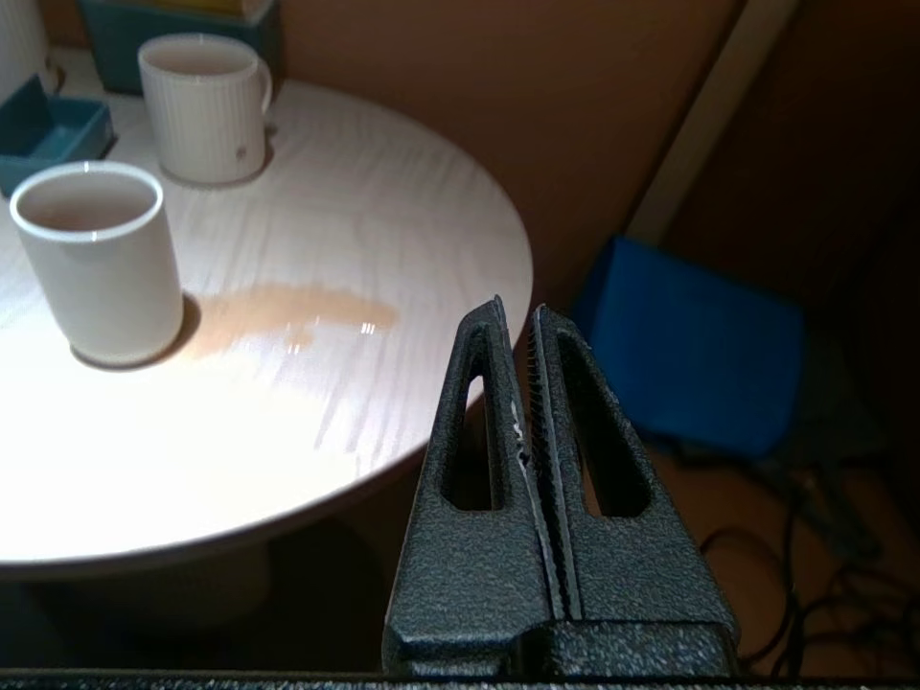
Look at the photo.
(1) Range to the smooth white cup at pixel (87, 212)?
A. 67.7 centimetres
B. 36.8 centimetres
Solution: B. 36.8 centimetres
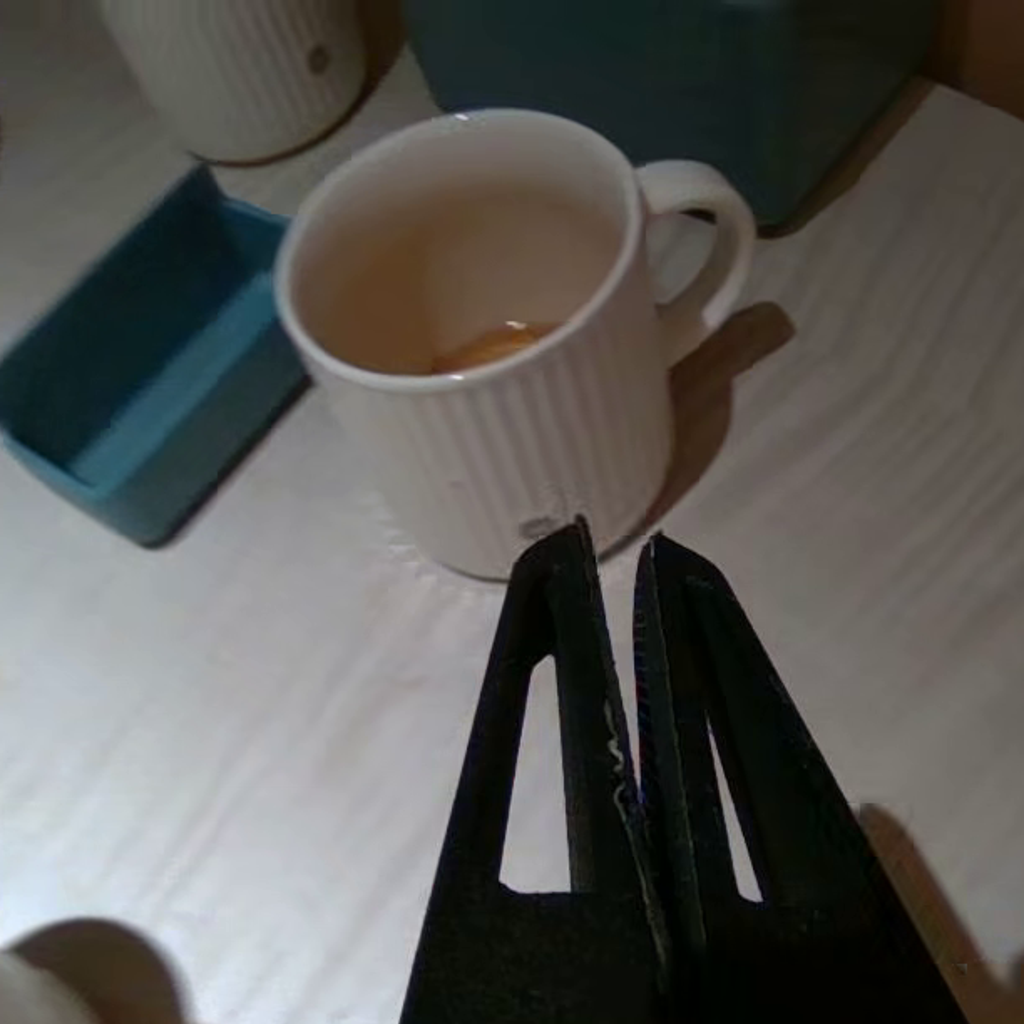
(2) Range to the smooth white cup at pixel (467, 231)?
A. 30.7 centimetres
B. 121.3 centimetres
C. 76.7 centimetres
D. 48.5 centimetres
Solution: A. 30.7 centimetres
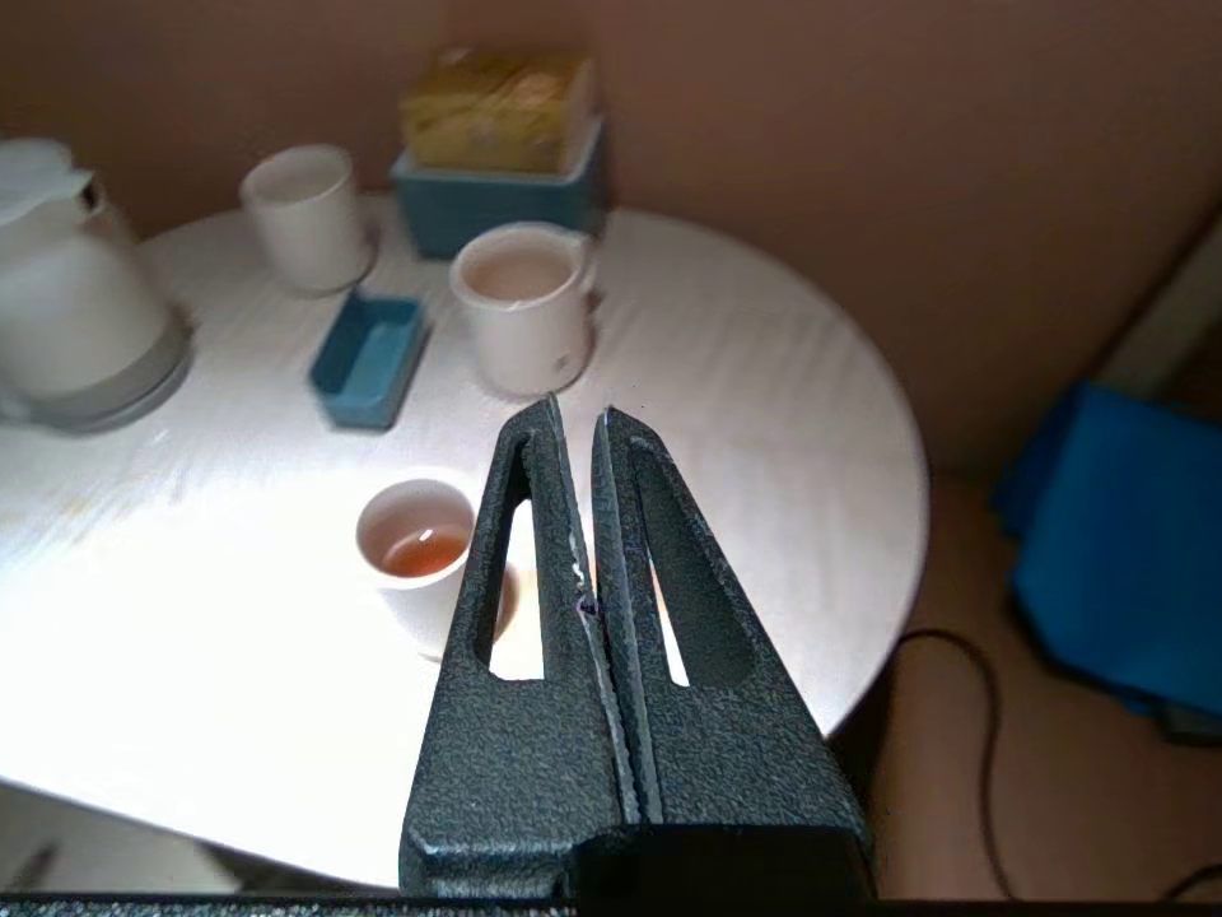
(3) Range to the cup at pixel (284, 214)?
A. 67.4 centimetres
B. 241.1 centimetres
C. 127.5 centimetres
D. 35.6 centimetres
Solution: A. 67.4 centimetres
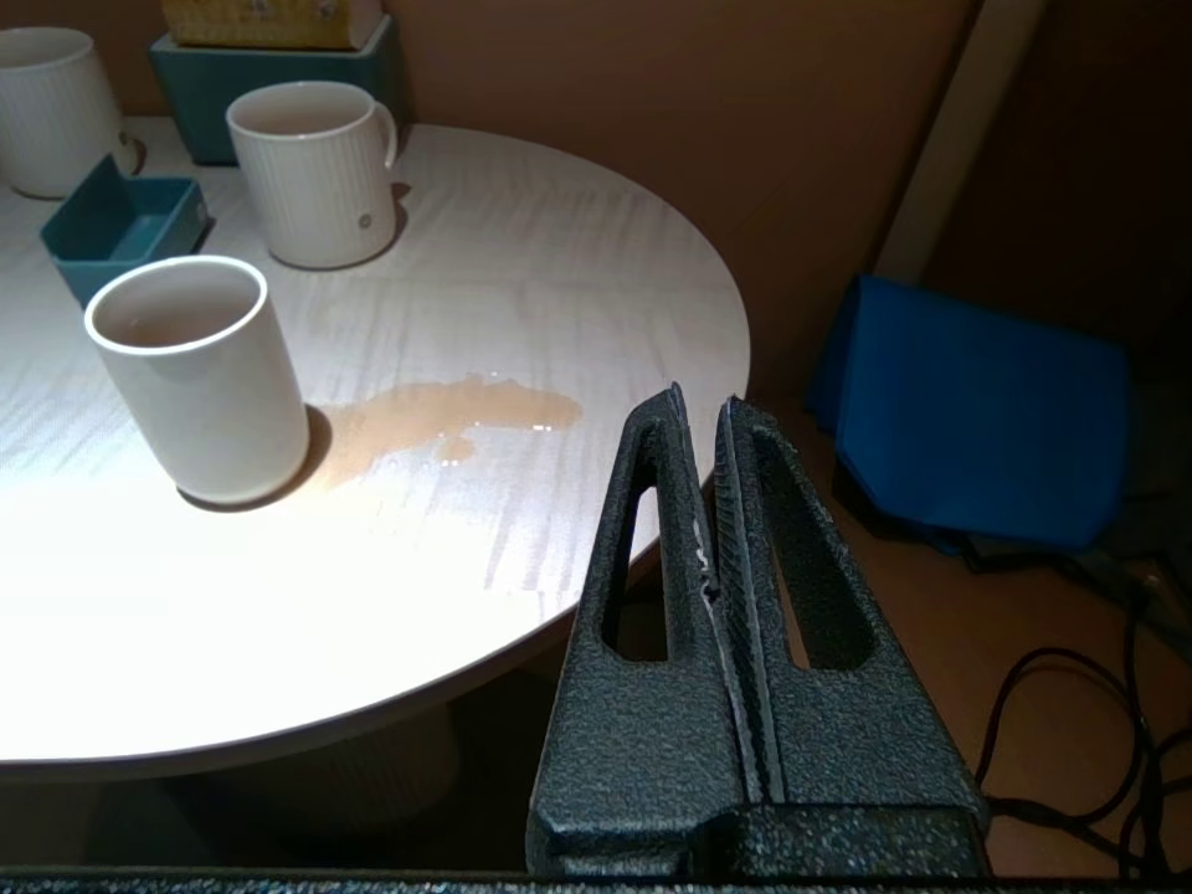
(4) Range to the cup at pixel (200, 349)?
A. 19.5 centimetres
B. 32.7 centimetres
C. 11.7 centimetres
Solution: B. 32.7 centimetres
